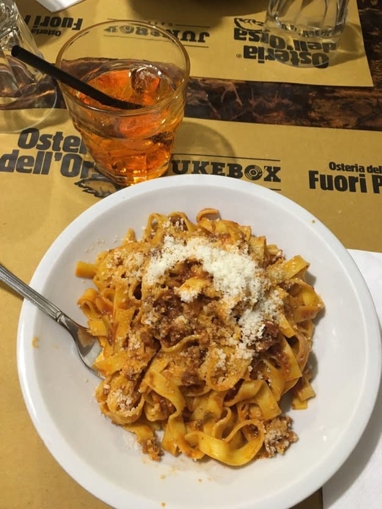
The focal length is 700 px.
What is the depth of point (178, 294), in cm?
38.6
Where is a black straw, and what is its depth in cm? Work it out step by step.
Location: (69, 79)
Edges: (12, 50), (137, 109)
Span in pixels = √((137 − 12)² + (109 − 50)²) = 138 px
Real span ≈ 8.4 cm
Depth = focal length × real span / span in pixels = 700 × 8.4 / 138 = 42.6 cm
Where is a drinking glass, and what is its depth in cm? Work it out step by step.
Location: (131, 81)
Edges: (118, 20), (137, 181)
Span in pixels = √((137 − 118)² + (181 − 20)²) = 162 px
Real span ≈ 11.0 cm
Depth = focal length × real span / span in pixels = 700 × 11.0 / 162 = 47.5 cm
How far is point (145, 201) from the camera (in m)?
0.432
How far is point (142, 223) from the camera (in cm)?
43.9
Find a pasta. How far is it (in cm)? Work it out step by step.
Location: (200, 337)
Edges: (151, 214), (250, 460)
Span in pixels = √((250 − 151)² + (460 − 214)²) = 265 px
Real span ≈ 14.7 cm
Depth = focal length × real span / span in pixels = 700 × 14.7 / 265 = 38.8 cm
